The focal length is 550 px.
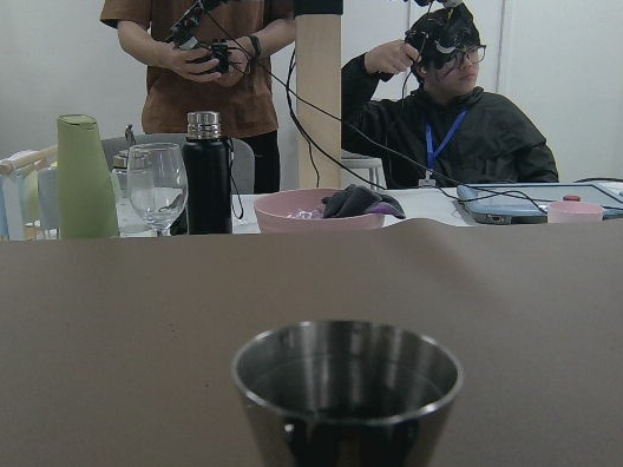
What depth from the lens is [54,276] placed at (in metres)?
0.505

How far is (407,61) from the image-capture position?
4.096ft

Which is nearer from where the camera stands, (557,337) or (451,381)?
(451,381)

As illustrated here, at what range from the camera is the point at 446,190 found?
4.344 feet

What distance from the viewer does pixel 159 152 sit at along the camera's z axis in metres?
0.679

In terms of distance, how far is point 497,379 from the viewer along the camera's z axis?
33.6 cm

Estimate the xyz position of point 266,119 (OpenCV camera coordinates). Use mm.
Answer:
(-134, -337, 1615)

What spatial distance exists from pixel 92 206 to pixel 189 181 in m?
0.186

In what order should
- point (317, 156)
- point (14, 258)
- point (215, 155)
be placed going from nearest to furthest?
point (14, 258) < point (215, 155) < point (317, 156)

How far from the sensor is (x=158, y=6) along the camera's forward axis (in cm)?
151.1

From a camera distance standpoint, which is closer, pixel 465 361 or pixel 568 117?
pixel 465 361

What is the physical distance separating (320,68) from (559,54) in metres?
1.889

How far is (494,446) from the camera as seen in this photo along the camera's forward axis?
0.907 feet

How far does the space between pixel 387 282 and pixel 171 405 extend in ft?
0.765

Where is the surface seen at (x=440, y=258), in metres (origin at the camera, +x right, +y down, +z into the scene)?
(0.127, 0.025, 0.543)

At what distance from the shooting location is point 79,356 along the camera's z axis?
1.186 feet

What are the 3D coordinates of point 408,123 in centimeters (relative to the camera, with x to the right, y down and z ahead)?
(28.3, -32.1, 160.2)

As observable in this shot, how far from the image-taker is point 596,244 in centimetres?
57.9

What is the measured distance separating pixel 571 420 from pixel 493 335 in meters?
0.097

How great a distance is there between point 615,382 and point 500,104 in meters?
1.447

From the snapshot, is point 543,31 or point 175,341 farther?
point 543,31

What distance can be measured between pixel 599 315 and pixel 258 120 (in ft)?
4.243

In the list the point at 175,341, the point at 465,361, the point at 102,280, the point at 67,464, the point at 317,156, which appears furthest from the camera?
the point at 317,156
